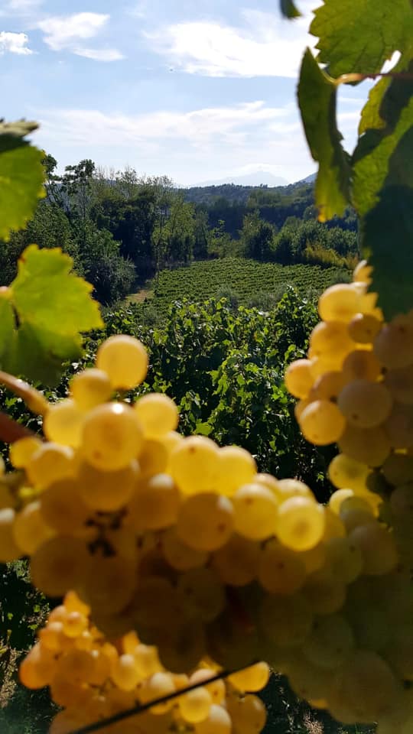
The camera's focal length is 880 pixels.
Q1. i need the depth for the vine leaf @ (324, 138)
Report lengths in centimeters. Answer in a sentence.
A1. That's 41.8 cm.

